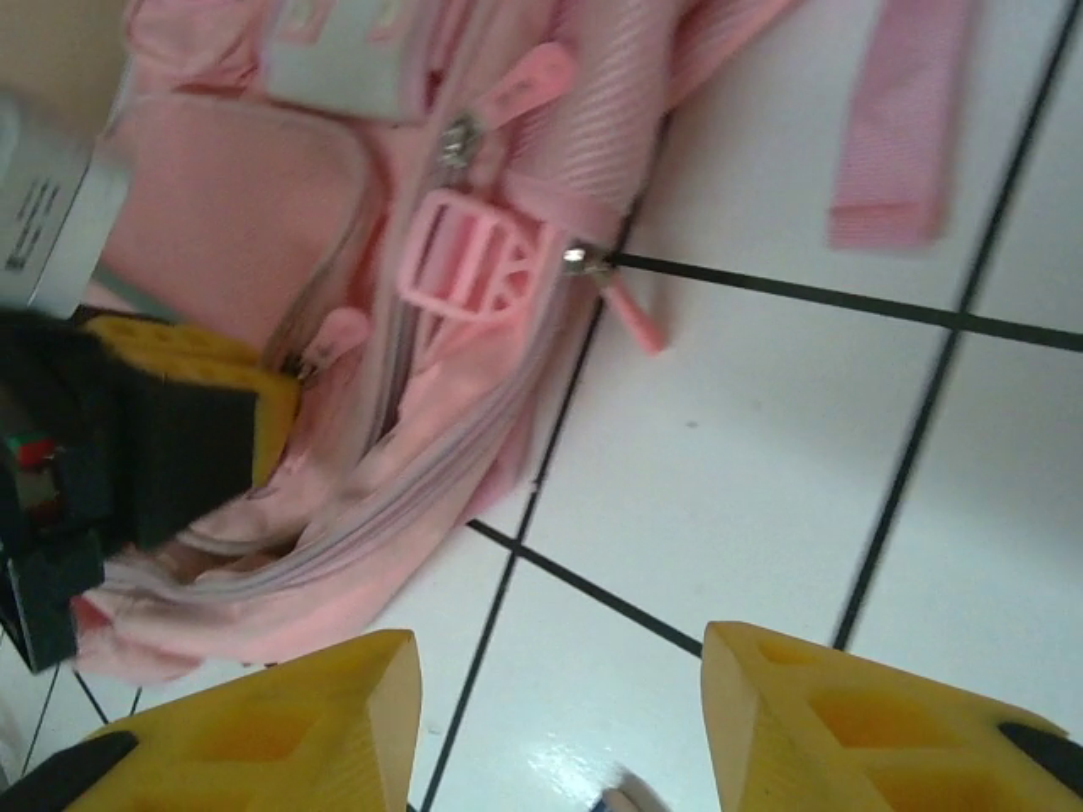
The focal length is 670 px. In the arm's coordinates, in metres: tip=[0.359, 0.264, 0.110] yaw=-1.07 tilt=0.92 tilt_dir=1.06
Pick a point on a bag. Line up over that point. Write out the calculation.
Bag: pixel (445, 235)
Going straight down, the gripper lands at: (772, 631)
Error right in the picture: about -0.061 m
Error up in the picture: about 0.107 m
Picture right, in the arm's axes = (cos(yaw), sin(yaw)) = (cos(-1.07), sin(-1.07)) = (0.480, -0.877)
Picture up, in the arm's axes = (-sin(yaw), cos(yaw)) = (0.877, 0.480)
Move = error right * picture right + error up * picture up = -0.061 * (0.480, -0.877) + 0.107 * (0.877, 0.480) = (0.065, 0.105) m
Target = tip + move = (0.359, 0.264) + (0.065, 0.105) = (0.424, 0.369) m
Distance to move = sqrt(0.065^2 + 0.105^2) = 0.123 m
Lined up before moving (within 0.02 m)? 0.123 >= 0.02, so no
